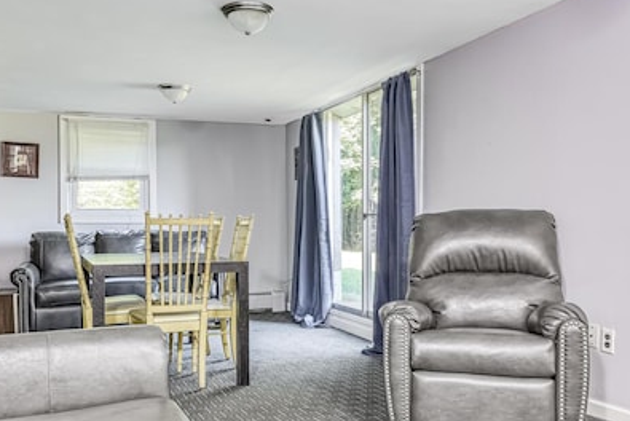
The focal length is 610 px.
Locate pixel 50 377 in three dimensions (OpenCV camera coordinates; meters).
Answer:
(-0.71, 0.44, 1.58)

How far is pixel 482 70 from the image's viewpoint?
3960 mm

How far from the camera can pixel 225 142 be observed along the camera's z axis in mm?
6826

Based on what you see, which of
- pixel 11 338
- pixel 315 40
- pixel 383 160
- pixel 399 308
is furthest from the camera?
pixel 383 160

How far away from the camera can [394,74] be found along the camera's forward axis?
4.81 metres

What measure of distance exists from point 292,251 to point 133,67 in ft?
9.70

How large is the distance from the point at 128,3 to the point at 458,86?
85.3 inches

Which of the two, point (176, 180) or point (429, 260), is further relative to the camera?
point (176, 180)

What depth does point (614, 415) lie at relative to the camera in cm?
296

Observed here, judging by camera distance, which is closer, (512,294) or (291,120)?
(512,294)

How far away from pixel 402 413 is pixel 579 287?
1.26 meters

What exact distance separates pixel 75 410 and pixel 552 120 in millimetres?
2885

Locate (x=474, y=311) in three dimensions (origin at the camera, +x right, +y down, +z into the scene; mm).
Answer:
(788, 504, 3052)

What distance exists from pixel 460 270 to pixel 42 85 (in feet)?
12.2

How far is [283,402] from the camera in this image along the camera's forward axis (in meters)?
3.26

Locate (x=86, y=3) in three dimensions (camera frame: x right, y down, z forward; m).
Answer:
(-1.20, -1.08, 3.22)

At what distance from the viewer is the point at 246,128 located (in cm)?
694

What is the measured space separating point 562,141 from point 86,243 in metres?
4.26

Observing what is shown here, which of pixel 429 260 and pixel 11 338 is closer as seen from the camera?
pixel 11 338

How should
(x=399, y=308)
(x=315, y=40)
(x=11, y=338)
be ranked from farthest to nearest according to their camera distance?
1. (x=315, y=40)
2. (x=399, y=308)
3. (x=11, y=338)

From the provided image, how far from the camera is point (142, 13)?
3.37 metres

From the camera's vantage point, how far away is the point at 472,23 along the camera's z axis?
144 inches

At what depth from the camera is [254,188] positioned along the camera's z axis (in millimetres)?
6925
